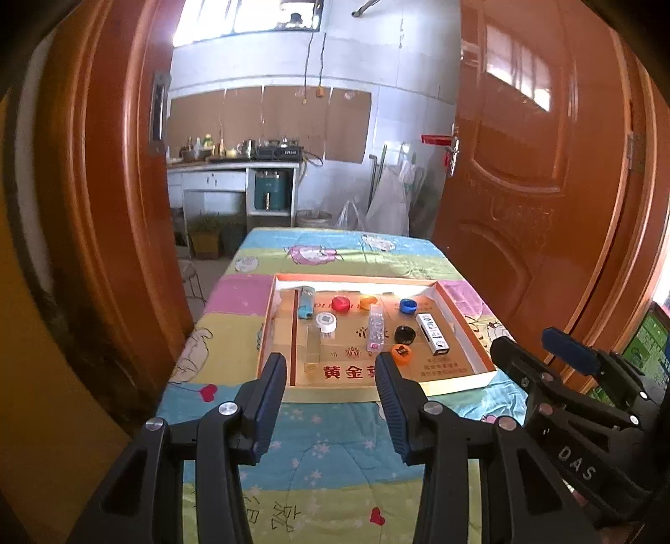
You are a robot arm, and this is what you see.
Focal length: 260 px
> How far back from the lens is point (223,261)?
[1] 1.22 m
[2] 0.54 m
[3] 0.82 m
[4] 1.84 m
[4] 1.84 m
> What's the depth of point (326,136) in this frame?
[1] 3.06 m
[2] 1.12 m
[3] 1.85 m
[3] 1.85 m
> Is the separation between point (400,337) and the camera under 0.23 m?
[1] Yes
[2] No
[2] No
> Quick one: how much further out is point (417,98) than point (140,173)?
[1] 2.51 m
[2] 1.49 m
[2] 1.49 m
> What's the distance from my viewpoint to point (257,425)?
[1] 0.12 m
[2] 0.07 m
[2] 0.07 m
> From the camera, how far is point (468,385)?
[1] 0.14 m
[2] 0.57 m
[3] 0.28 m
[3] 0.28 m
